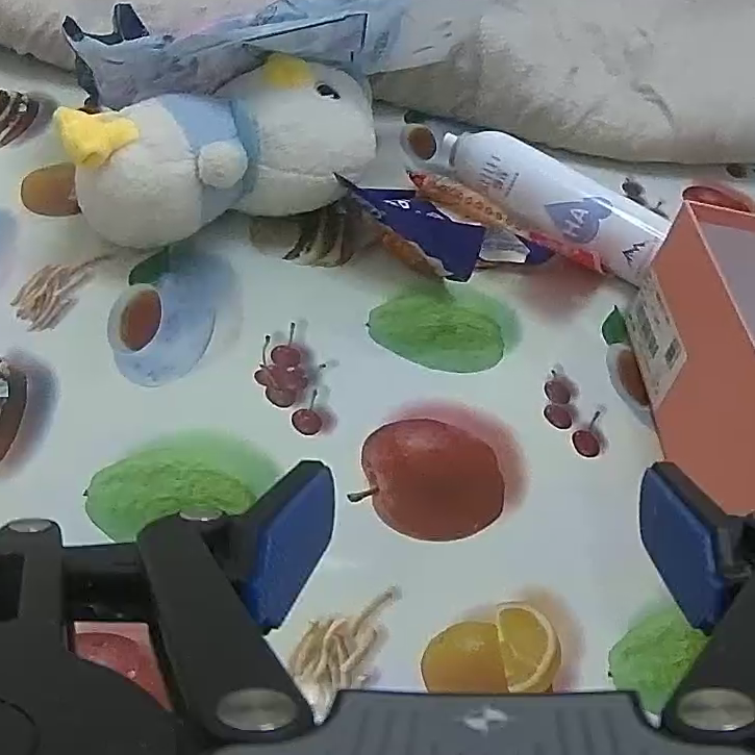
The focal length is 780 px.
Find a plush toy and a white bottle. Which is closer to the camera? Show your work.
Plush toy: at (268, 143), depth ≈ 50.6 cm
White bottle: at (597, 227), depth ≈ 60.6 cm
Compare the depths: 50.6 < 60.6
Closer: plush toy
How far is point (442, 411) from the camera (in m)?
0.481
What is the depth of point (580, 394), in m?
0.525
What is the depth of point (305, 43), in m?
0.514
